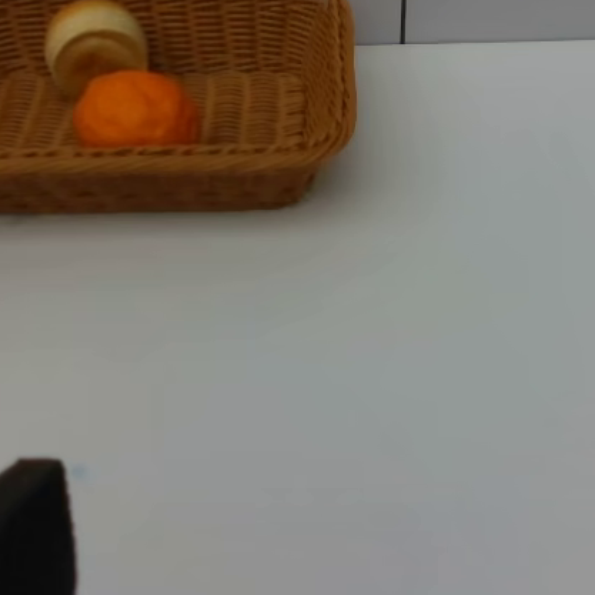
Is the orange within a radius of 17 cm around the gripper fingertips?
No.

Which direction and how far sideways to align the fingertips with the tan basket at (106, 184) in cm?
14.3 cm to the left.

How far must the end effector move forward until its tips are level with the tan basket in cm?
39.2 cm along the approach axis.

